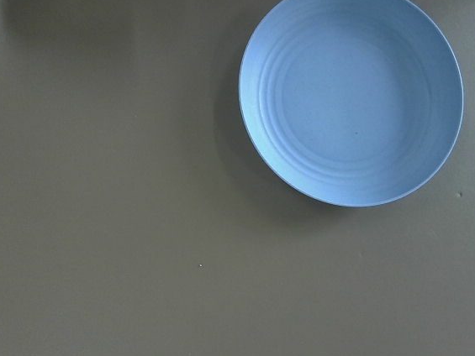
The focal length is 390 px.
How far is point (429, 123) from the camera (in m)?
0.406
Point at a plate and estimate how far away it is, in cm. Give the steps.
Pixel: (351, 84)
Edge pixels: (240, 94), (462, 94)
Span in pixels = 462 - 240 = 222 px
Real span ≈ 22.6 cm
Depth = focal length * real span / span in pixels = 390 * 22.6 / 222 = 39.7 cm
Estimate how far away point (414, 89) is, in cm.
41.2
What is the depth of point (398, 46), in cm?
41.1
